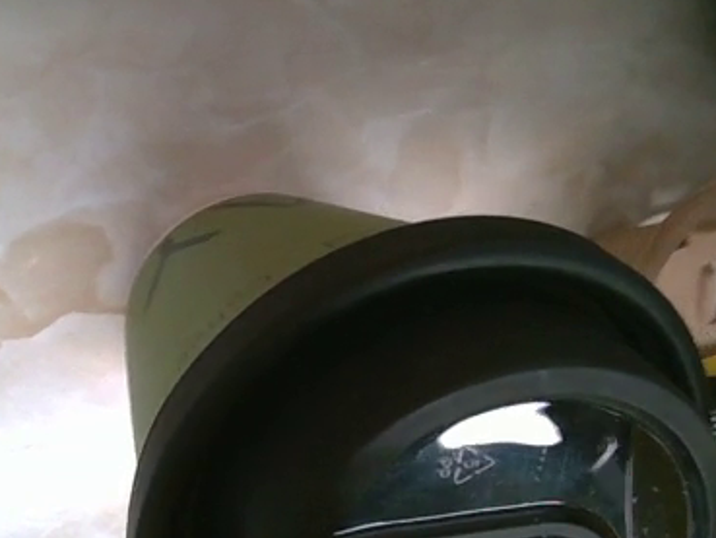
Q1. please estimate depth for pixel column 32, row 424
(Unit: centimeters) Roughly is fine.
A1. 19 cm.

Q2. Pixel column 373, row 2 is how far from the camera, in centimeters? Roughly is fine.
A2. 20 cm.

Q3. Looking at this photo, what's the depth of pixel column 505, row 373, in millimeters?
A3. 81 mm.

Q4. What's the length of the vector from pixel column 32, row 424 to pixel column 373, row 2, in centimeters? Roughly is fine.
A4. 14 cm.

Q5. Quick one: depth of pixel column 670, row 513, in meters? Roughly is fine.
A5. 0.10 m.

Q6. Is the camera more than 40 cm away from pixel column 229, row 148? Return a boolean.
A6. False

